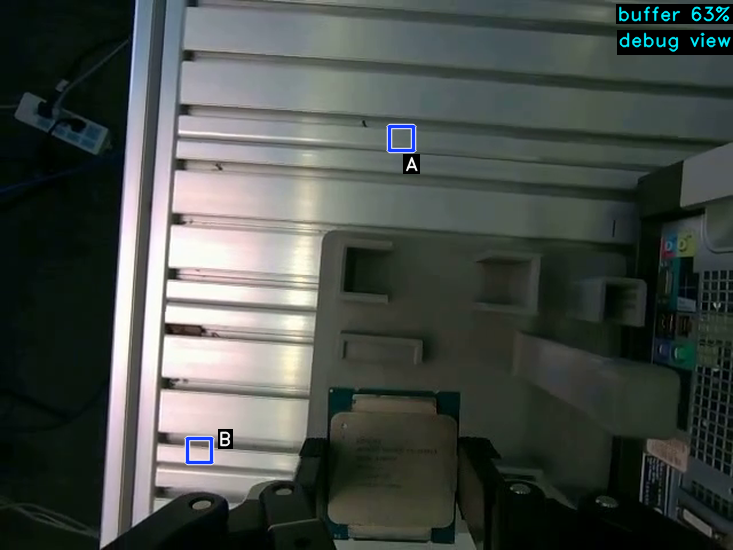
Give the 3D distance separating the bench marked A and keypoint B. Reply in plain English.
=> Measured in 3D, the distance from the bench marked A to keypoint B is 26.9 centimeters.
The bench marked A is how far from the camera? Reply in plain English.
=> From the lens, the bench marked A is about 32.7 centimeters away.
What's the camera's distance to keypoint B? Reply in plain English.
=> The distance between the lens and keypoint B is 32.8 centimeters.
